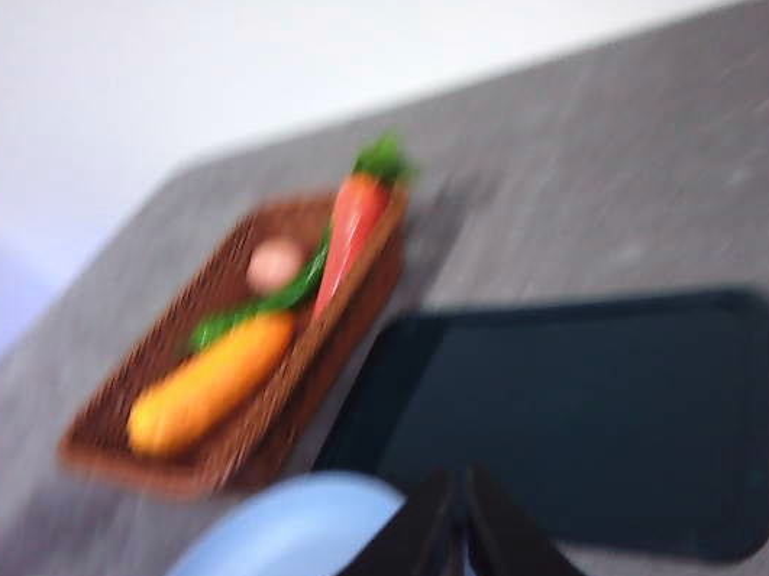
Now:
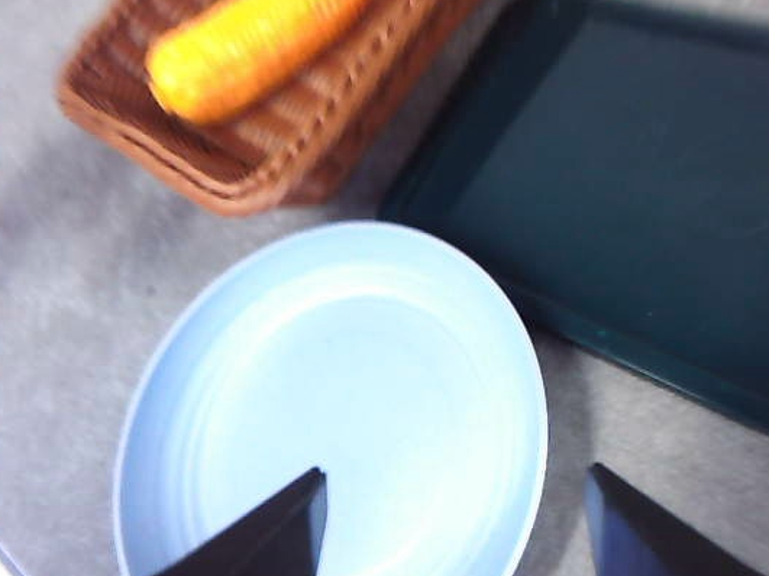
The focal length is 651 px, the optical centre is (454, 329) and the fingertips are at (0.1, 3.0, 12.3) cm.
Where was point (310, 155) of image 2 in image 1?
[246, 444]
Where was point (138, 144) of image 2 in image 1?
[119, 477]
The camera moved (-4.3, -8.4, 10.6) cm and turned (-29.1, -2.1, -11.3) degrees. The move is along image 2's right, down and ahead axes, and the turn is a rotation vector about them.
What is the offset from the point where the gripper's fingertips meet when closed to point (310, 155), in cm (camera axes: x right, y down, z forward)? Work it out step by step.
Same point in image 1: (246, 444)
Lens distortion: small
With the camera's turn undone = (246, 444) rotated by (29.1, 2.1, 11.3) degrees = (276, 62)
Parallax in y = 62 − 155 = -93 px
Pixels from centre = 62 − 329 = -267 px
Depth = (focal length × move down − pixels from centre × move ahead) ÷ parallax = (651 × (-8.4) − (-267) × 10.6) ÷ (-93) = (-5468.4 − (-2830.2)) ÷ (-93) = -2638.2 ÷ (-93) = 28.4 cm
Right of the camera = (x − centre x) × depth ÷ focal length = (310 − 454) × 28.4 ÷ 651 = -6.3 cm
Down from the camera = (y − centre y) × depth ÷ focal length = (155 − 329) × 28.4 ÷ 651 = -7.6 cm
Offset = (right, down, depth) − fingertips = (-6.3, -7.6, 28.4) − (0.1, 3.0, 12.3) = (-6.4, -10.6, 16.1) cm
Between the fingers? no
